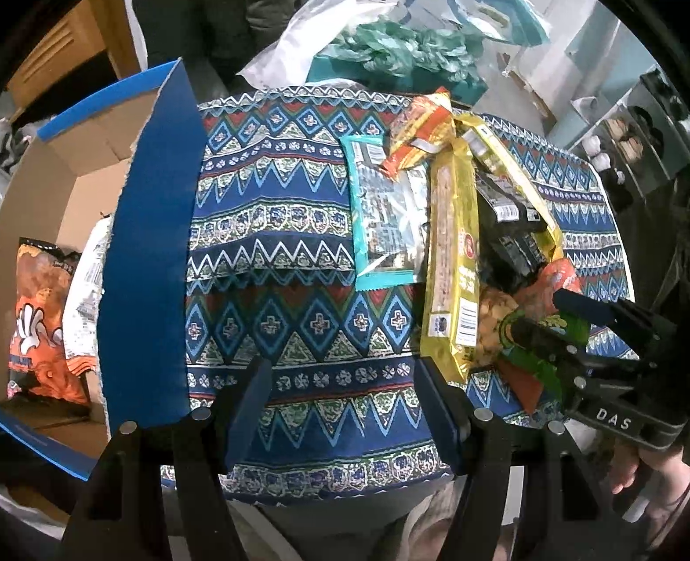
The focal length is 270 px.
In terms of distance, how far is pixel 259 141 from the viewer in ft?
0.755

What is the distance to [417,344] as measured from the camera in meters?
0.215

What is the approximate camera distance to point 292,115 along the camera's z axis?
0.793 ft

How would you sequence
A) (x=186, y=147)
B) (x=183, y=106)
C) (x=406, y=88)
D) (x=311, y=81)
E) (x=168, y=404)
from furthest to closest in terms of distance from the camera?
1. (x=406, y=88)
2. (x=311, y=81)
3. (x=186, y=147)
4. (x=183, y=106)
5. (x=168, y=404)

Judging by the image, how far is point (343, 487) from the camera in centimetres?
15.6

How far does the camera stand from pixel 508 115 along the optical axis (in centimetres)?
95.4

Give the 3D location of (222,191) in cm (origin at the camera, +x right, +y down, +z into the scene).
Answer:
(-11.5, -8.5, 22.5)

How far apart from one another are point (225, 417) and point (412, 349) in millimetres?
170

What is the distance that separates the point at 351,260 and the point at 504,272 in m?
0.159

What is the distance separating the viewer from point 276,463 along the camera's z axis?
15.8cm

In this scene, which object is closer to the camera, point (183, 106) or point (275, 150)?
point (183, 106)

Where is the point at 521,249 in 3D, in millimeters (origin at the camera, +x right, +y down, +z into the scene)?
(181, -34, 234)

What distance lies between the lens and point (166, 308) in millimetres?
159

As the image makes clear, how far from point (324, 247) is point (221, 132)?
0.186m

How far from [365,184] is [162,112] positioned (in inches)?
7.07

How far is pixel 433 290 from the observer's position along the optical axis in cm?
19.8

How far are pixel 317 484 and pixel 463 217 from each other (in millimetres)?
234

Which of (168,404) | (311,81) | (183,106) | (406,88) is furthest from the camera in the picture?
(406,88)

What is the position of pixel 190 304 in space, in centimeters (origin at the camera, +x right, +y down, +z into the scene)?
(-12.9, 1.9, 19.8)

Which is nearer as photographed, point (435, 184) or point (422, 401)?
point (422, 401)

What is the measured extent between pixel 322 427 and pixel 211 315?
121mm

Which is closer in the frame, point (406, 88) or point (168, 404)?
point (168, 404)

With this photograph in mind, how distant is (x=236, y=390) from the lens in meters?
0.083
